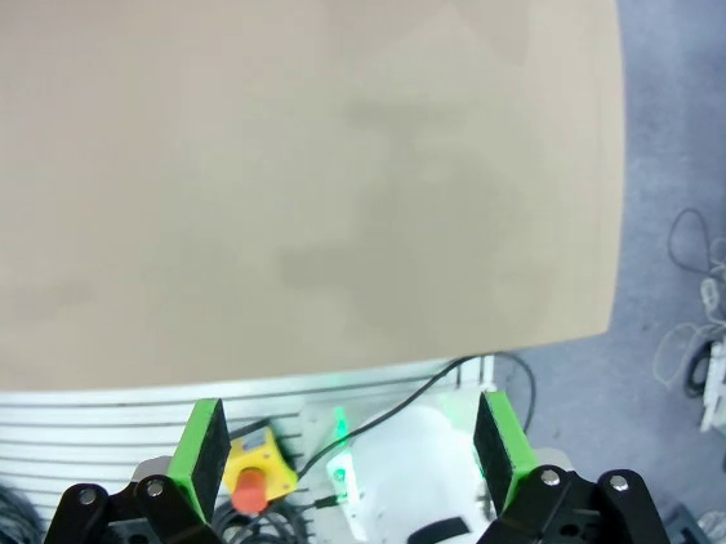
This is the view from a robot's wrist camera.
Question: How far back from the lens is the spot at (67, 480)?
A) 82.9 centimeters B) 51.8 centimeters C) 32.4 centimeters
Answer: B

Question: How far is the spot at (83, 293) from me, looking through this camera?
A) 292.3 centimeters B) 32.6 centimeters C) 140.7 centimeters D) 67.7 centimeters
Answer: B

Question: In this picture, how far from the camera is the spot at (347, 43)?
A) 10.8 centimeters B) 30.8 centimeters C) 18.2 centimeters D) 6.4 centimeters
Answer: B

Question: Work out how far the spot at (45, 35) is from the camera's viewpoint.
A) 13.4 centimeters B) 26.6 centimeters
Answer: B

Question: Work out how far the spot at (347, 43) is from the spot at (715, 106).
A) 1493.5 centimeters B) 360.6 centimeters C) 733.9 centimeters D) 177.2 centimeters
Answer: D

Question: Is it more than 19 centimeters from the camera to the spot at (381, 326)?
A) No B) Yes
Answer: B

